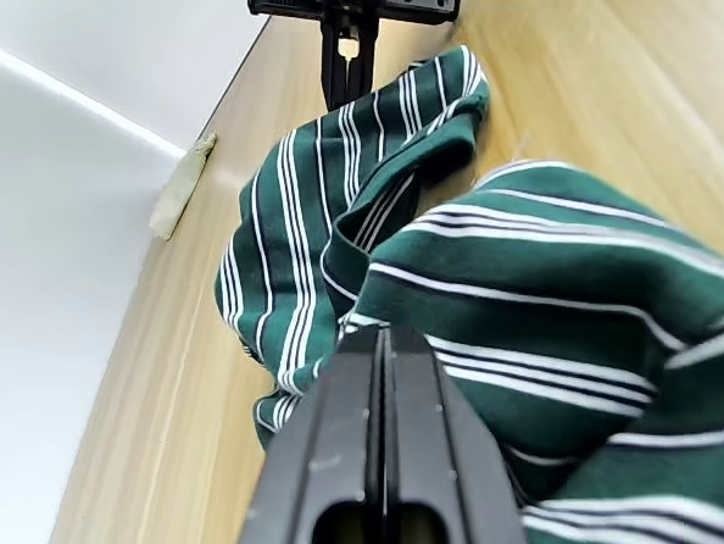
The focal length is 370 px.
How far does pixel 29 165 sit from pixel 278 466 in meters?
0.939

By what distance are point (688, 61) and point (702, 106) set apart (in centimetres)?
1.9

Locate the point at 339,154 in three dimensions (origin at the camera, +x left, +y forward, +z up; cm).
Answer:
(1.3, 21.3, 6.7)

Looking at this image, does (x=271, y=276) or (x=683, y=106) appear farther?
(x=271, y=276)

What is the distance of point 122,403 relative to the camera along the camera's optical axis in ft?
1.751

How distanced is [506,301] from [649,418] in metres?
0.035

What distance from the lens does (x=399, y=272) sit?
0.091 m

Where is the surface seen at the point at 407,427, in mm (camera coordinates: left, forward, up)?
(-7, 57, -25)

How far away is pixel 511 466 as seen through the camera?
0.087 m

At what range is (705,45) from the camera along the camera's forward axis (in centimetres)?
11.1

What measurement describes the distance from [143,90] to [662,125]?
0.959 meters

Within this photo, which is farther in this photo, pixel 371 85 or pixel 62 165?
pixel 62 165

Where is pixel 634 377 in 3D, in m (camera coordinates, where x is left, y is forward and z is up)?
(-0.060, 0.078, -0.023)

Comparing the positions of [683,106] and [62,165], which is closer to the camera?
[683,106]

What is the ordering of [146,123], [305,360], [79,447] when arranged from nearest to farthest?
[305,360] < [79,447] < [146,123]

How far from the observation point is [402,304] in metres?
0.091

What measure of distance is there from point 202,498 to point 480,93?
0.307 meters

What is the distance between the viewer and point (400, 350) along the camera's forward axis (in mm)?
76

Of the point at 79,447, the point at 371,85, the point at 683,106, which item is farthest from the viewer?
the point at 79,447

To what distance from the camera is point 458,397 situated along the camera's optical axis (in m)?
0.062

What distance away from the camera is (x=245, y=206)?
0.207 meters

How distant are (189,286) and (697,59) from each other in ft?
1.684

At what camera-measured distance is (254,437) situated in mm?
237
